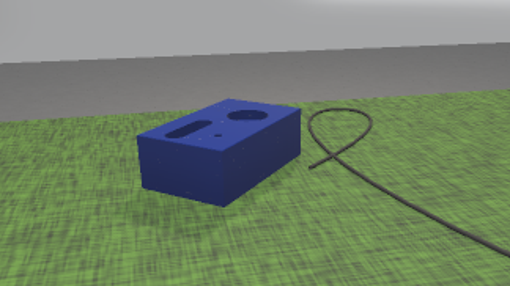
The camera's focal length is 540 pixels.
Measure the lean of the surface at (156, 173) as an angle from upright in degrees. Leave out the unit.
0

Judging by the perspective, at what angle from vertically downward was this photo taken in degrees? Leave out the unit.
71

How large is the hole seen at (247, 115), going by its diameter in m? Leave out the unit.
0.03

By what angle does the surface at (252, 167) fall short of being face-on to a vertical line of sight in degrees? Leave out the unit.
90

